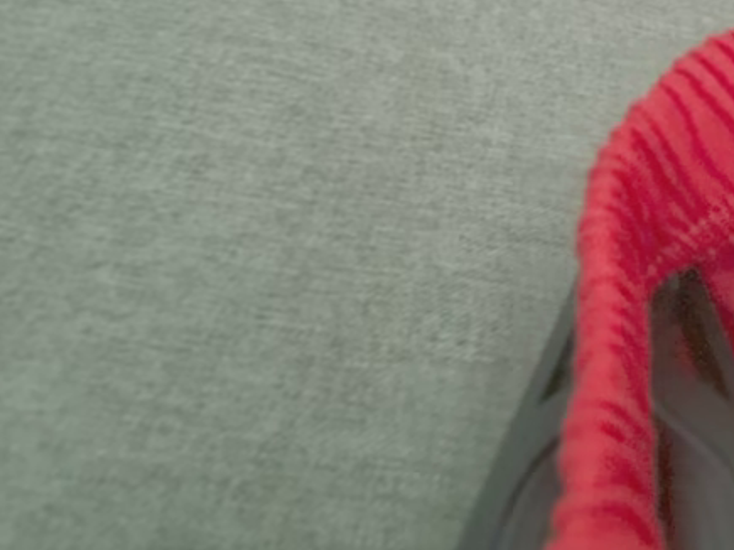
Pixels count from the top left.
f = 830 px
Is it the case that the spot at 68,51 is closer to the camera than the spot at 91,230?
no
Is it the case that the spot at 191,157 is closer to the camera than the spot at 420,27?
yes
Is it the case that the spot at 346,382 is closer to the camera than the spot at 245,75?
yes
Can you measure the spot at 191,157 to the spot at 346,382 in meters? Roughly is fine.
0.05
Quick one: depth of the spot at 508,316 in meters? Roughly is fine.
0.13
Say how far the spot at 420,27 is from the spot at 245,75. Report lengths in meters. Roughly is fine.
0.04
